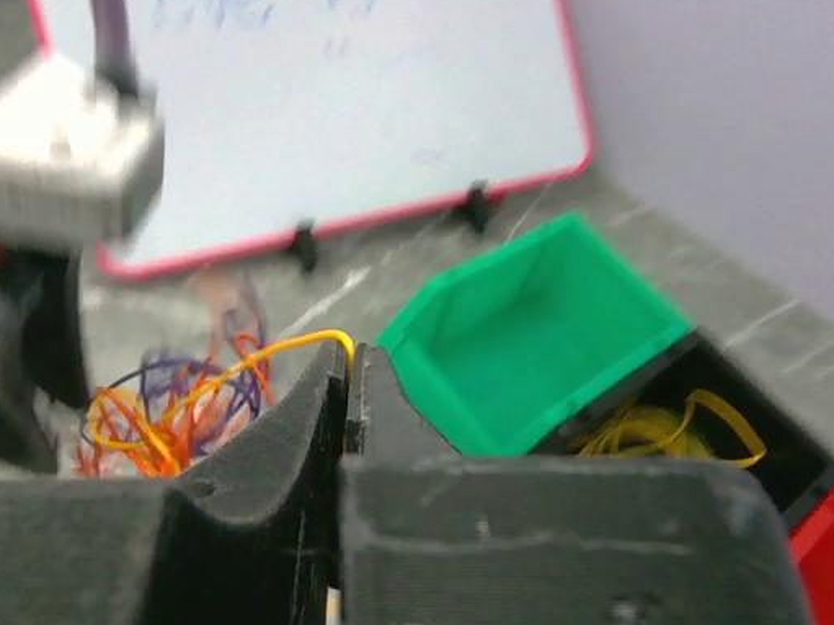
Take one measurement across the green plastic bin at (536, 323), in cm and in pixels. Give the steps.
Real size ≈ 11.9 cm
Opposite edges: (474, 260), (584, 407)
Size in the image = √((584 − 474)² + (407 − 260)²) = 184 px
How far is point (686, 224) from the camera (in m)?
0.665
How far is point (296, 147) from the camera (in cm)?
54.0
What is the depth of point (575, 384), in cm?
52.1
